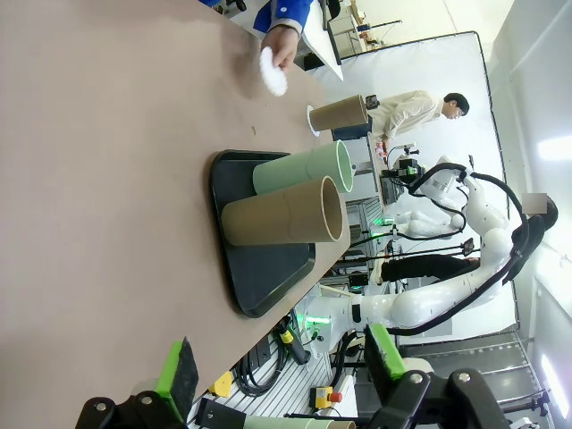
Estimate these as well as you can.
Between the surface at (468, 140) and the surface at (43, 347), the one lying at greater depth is the surface at (468, 140).
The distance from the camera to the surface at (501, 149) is 2.97 m.
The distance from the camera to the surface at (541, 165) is 2.56 m.
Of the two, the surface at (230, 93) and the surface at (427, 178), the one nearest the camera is the surface at (230, 93).
